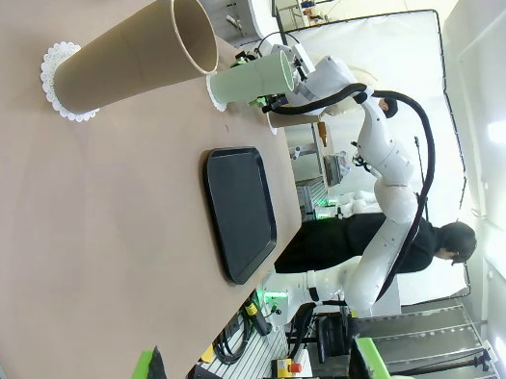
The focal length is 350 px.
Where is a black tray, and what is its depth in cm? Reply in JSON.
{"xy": [239, 210], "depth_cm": 72.0}
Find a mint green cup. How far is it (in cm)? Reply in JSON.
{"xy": [251, 81], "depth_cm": 65.1}
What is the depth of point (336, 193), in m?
2.902
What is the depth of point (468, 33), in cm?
301.3
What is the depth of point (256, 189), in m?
0.844
